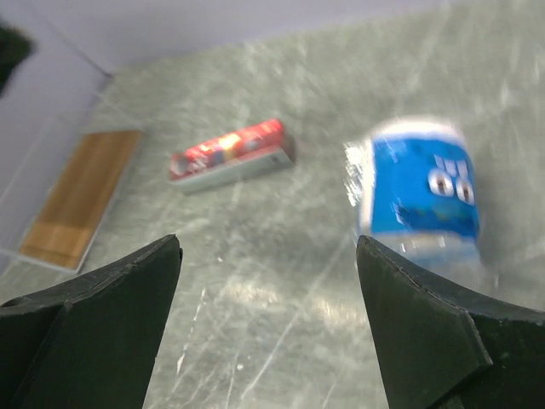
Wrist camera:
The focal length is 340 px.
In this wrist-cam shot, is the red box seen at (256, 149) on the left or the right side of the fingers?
Left.
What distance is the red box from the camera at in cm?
48 cm.
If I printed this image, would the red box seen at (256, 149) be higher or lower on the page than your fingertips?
Higher.
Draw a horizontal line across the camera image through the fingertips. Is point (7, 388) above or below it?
Below.
